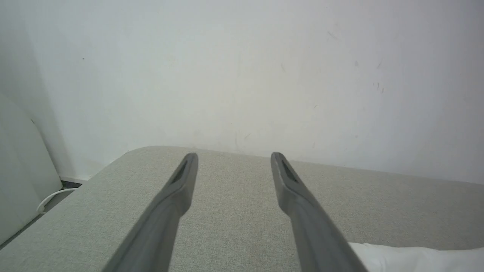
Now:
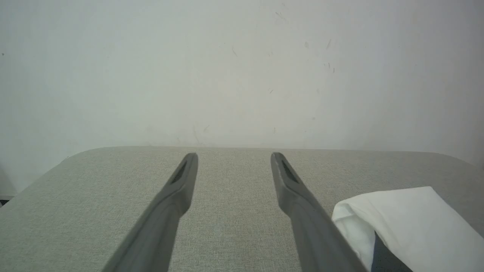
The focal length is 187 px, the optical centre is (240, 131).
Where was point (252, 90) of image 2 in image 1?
[296, 105]
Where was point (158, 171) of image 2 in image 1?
[208, 173]
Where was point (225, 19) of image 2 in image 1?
[278, 37]
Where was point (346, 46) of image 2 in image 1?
[398, 67]
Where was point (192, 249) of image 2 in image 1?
[244, 248]
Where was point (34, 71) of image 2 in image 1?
[106, 74]
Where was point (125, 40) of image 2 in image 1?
[186, 52]
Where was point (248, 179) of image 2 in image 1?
hidden
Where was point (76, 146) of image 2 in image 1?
[132, 140]
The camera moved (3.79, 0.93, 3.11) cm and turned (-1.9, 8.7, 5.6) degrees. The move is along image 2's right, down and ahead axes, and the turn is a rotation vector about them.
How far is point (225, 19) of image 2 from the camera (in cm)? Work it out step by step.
Match in image 1: (278, 37)
Lens distortion: small
Corrected for the turn = (278, 37) rotated by (1.9, -8.7, -5.6) degrees = (240, 29)
Shift in x = 240 - 225 = 15 px
Pixels from centre = 240 - 240 = 0 px
Depth = (focal length * move right - pixels from centre * move ahead) / shift = (187 * 3.79 - 0 * 3.11) / 15 = (708.73 - 0) / 15 = 708.73 / 15 = 47.2 cm
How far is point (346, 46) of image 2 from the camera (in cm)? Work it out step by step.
Match in image 1: (398, 67)
Lens distortion: too large to triangulate
Estimated depth: about 51.3 cm
